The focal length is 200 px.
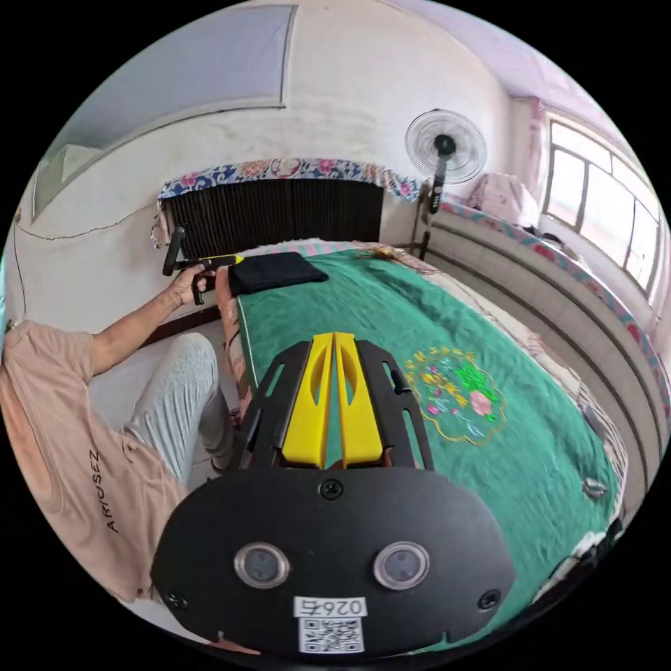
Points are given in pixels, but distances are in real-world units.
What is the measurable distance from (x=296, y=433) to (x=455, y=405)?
0.489m

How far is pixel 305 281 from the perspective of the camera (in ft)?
2.762

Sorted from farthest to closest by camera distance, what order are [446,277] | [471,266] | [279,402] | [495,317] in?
1. [471,266]
2. [446,277]
3. [495,317]
4. [279,402]

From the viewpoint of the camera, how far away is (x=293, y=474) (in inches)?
1.89

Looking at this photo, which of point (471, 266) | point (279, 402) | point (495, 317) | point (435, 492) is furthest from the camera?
point (471, 266)

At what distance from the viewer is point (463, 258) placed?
4.667 ft

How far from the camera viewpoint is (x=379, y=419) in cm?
7.1

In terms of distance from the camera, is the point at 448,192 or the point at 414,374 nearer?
the point at 414,374

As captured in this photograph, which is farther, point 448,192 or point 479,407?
point 448,192

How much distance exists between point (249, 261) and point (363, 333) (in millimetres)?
690

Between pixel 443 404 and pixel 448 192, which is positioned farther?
pixel 448 192

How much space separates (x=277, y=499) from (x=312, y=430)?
0.096 ft

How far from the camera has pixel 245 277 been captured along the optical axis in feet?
2.562

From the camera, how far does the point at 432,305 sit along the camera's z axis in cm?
73.3

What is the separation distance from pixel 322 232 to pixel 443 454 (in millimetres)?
1365

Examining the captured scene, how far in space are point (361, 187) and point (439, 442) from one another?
1.494 meters

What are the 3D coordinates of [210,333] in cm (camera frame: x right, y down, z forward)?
(-94.0, -5.3, 126.5)

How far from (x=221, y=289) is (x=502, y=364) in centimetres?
118.5

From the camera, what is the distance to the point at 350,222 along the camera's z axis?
127.3 cm

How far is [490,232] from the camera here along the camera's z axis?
3.653ft

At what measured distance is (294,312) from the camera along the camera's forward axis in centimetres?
67.4

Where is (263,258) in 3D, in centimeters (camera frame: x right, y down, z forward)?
(-38.3, -41.4, 91.8)

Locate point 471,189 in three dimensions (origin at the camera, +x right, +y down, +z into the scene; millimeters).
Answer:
(1704, -1934, 1730)
